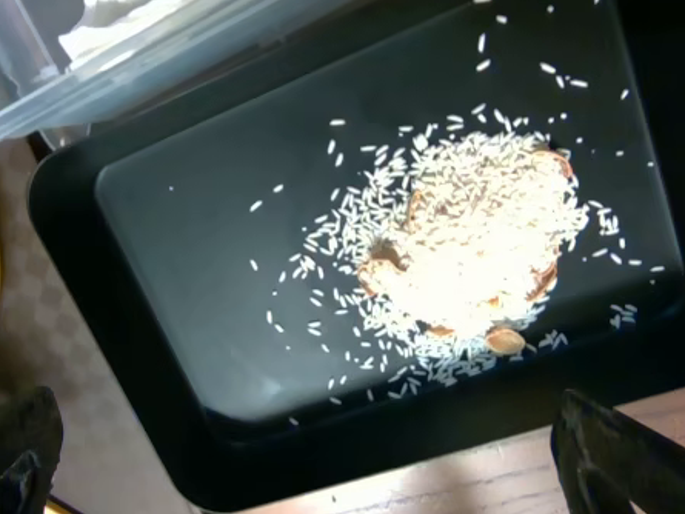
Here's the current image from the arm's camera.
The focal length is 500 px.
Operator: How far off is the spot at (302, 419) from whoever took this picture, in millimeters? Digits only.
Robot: 271
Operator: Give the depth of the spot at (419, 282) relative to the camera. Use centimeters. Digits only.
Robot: 24.4
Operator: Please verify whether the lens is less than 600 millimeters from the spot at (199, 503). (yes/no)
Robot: Yes
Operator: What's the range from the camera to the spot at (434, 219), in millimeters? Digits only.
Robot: 235
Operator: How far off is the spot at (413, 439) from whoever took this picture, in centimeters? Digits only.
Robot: 24.5
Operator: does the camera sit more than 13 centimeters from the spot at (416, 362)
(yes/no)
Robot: Yes
